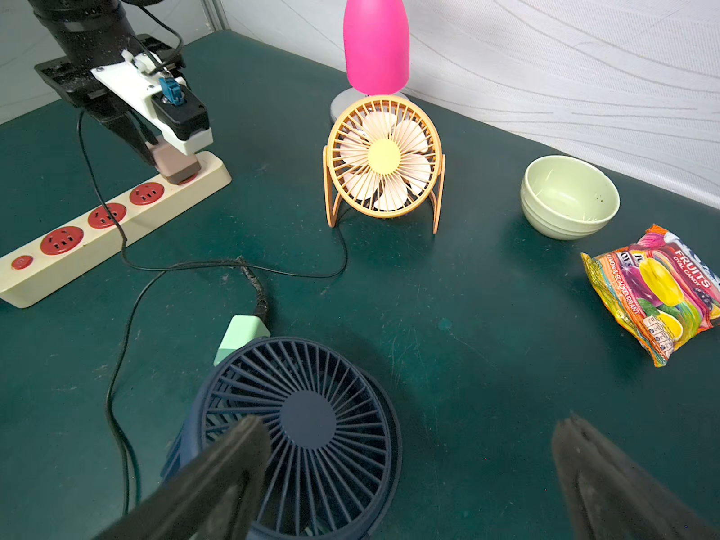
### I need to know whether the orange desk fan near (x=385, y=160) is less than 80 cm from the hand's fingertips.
yes

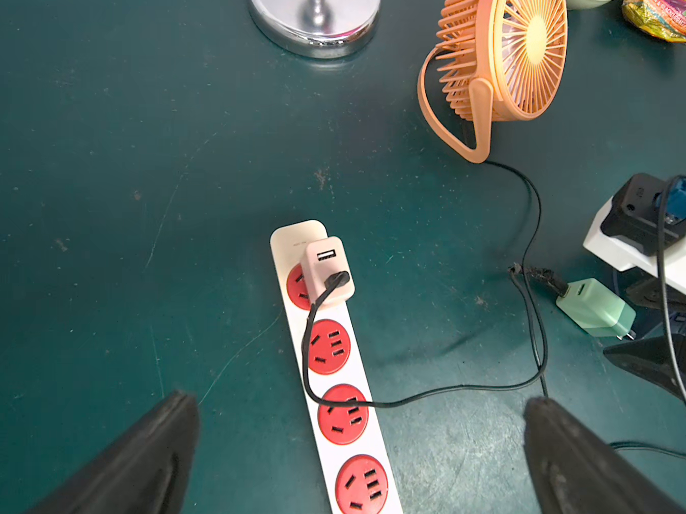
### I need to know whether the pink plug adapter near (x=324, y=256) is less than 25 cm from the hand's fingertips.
yes

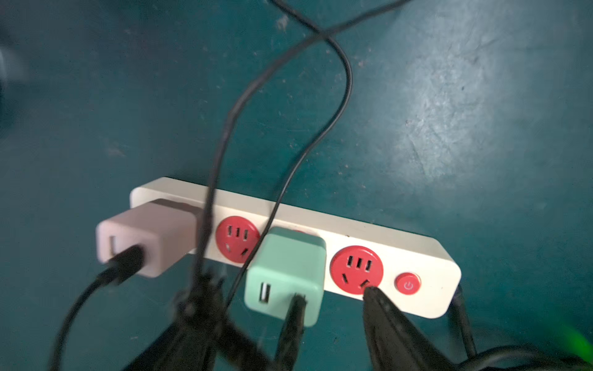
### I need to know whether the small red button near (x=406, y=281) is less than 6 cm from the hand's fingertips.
no

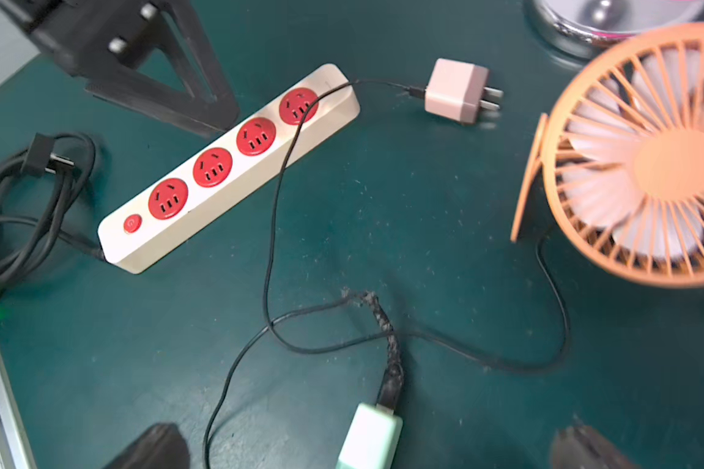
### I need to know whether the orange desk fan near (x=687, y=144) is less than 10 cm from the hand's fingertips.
no

